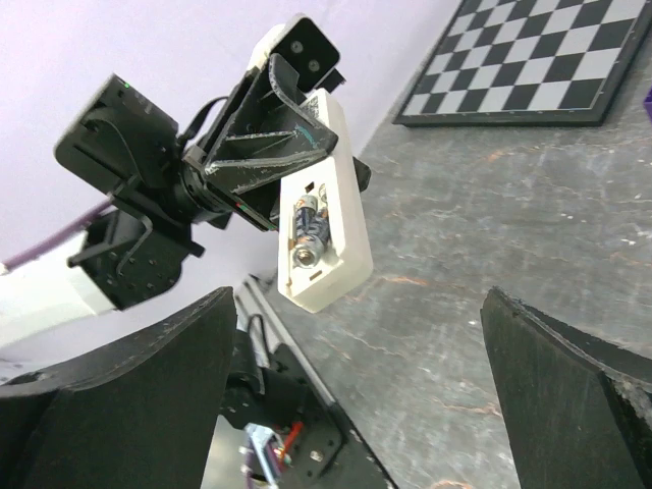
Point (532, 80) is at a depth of 18.5 inches.
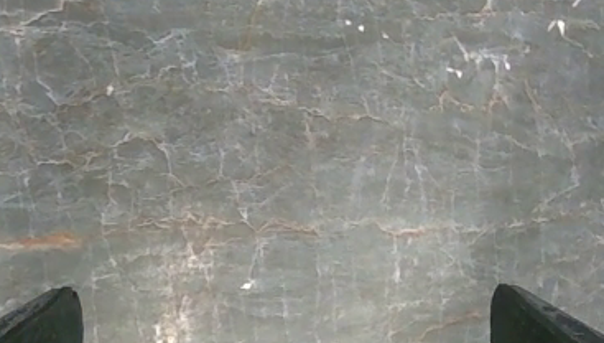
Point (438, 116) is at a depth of 14.3 inches.
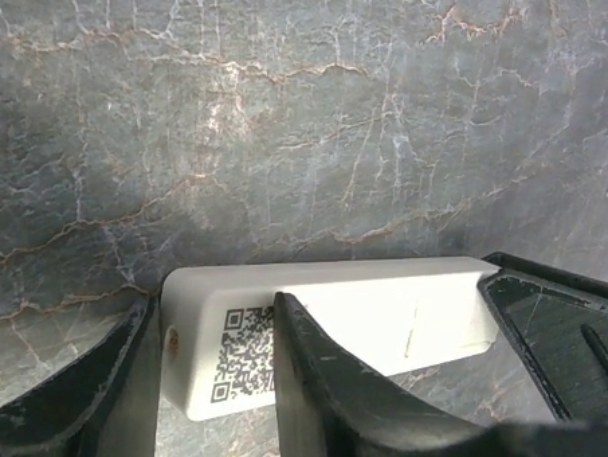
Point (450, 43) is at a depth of 7.3 inches.
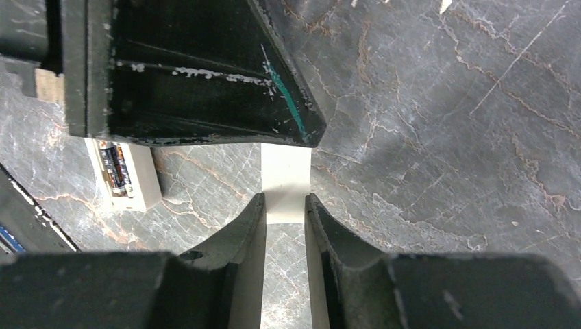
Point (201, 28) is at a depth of 3.4 inches.
